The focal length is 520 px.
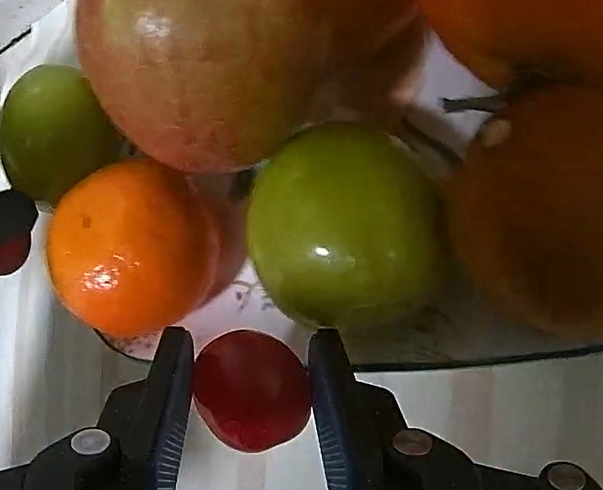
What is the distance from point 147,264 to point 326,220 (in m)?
0.07

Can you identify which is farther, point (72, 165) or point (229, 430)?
point (72, 165)

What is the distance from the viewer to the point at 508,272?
0.10 meters

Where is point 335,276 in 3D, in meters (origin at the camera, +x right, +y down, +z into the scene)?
(0.008, 0.007, 0.122)

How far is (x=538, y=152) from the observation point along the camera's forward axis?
93 millimetres

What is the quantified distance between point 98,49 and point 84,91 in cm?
8.5

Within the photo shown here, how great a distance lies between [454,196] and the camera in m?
0.11

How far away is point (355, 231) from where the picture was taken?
118mm

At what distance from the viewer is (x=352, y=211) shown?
118 millimetres

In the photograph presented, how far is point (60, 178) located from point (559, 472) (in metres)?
0.18

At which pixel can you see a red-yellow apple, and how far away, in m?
(203, 65), 0.103 m

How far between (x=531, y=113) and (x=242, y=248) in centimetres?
12.2

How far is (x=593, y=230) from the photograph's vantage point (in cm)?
9.0

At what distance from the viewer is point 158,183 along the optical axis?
6.41 inches

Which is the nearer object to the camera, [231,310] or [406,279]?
[406,279]

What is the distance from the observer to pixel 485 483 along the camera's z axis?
74 millimetres

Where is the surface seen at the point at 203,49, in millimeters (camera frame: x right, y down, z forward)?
(-20, -40, 101)

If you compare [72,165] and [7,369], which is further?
[7,369]
